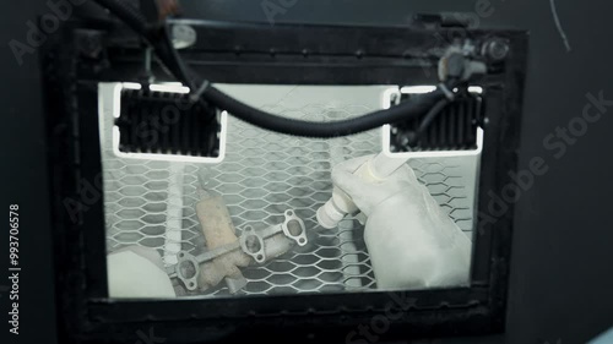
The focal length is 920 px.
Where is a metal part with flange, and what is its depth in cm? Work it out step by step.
Position in the image: (244, 245)
Endpoints: (169, 276), (305, 228)
Size in the image = √((305 - 169)² + (276 - 228)²) = 144 px
Physical size ≈ 28.2 cm
Distance from the camera = focal length × physical size / size in the image = 920 × 28.2 / 144 = 180.2 cm
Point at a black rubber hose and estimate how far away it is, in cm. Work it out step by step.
Position in the image: (325, 127)
Endpoints: (207, 98), (443, 96)
Size in the image = √((443 - 207)² + (98 - 96)²) = 236 px
Physical size ≈ 39.3 cm
Distance from the camera = focal length × physical size / size in the image = 920 × 39.3 / 236 = 153.2 cm
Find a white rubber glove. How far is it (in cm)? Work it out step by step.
Position in the image: (406, 230)
Endpoints: (346, 162), (455, 285)
Size in the image = √((455 - 346)² + (285 - 162)²) = 164 px
Physical size ≈ 32.0 cm
Distance from the camera = focal length × physical size / size in the image = 920 × 32.0 / 164 = 179.5 cm
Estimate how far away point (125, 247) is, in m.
1.720
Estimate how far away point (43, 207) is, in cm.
162.4
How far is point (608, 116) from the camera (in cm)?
179.3
